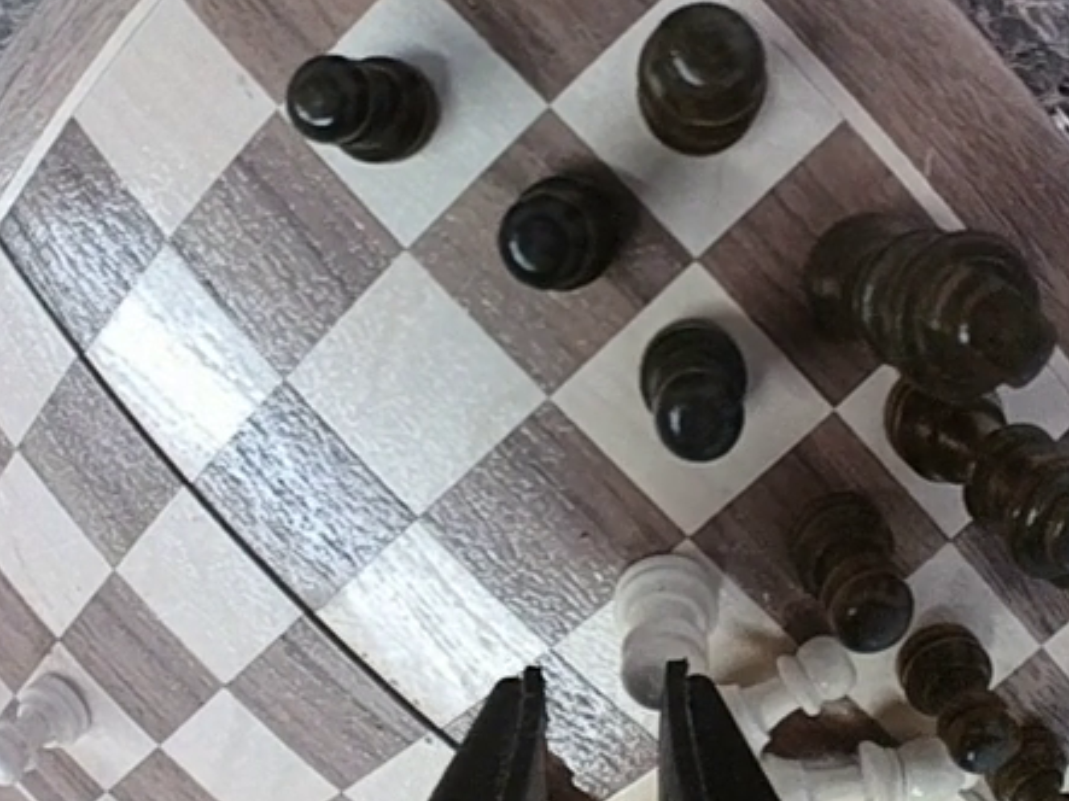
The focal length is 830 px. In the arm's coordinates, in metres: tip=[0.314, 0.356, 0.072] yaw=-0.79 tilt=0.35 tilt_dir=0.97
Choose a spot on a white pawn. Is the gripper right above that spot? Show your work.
White pawn: at (667, 592)
Where the gripper would land: (616, 607)
Gap right in the picture ≈ 0.008 m
Gap up in the picture ≈ 0.004 m
Picture right, in the arm's axes = (cos(yaw), sin(yaw)) = (cos(-0.79), sin(-0.79)) = (0.704, -0.710)
Picture up, in the arm's axes = (-sin(yaw), cos(yaw)) = (0.710, 0.704)
Move = gap right * picture right + gap up * picture up = 0.008 * (0.704, -0.710) + 0.004 * (0.710, 0.704) = (0.008, -0.003) m
Goal = tip + move = (0.314, 0.356) + (0.008, -0.003) = (0.322, 0.353) m
Distance to move = sqrt(0.008^2 + (-0.003)^2) = 0.009 m
Lined up (within 0.02 m)? 0.009 < 0.02, so yes
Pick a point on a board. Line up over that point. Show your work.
Board: at (288, 476)
Where the gripper would land: (616, 607)
Gap right in the picture ≈ -0.055 m
Gap up in the picture ≈ 0.019 m
Picture right, in the arm's axes = (cos(yaw), sin(yaw)) = (cos(-0.79), sin(-0.79)) = (0.704, -0.710)
Picture up, in the arm's axes = (-sin(yaw), cos(yaw)) = (0.710, 0.704)
Move = gap right * picture right + gap up * picture up = -0.055 * (0.704, -0.710) + 0.019 * (0.710, 0.704) = (-0.025, 0.052) m
Goal = tip + move = (0.314, 0.356) + (-0.025, 0.052) = (0.289, 0.408) m
Distance to move = sqrt((-0.025)^2 + 0.052^2) = 0.058 m
Lined up before the move (within 0.02 m)? 0.058 >= 0.02, so no
